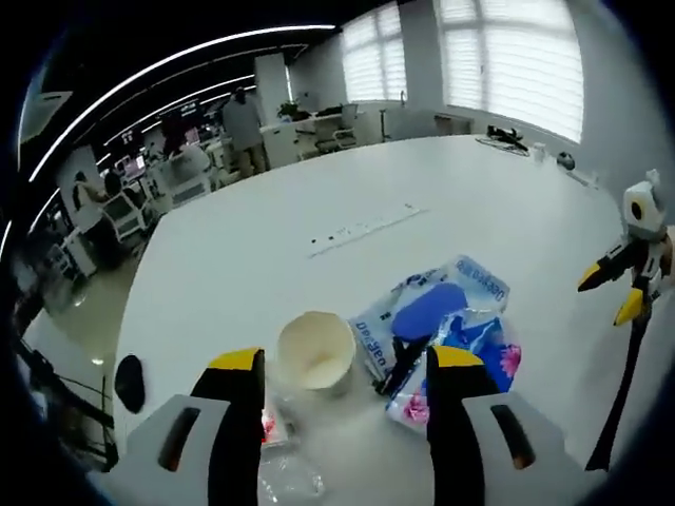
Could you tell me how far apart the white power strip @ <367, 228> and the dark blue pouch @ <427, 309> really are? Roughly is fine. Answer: 22 cm
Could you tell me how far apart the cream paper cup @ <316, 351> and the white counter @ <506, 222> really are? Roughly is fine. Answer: 48 cm
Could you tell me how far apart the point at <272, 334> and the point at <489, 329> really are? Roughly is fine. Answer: 26 cm
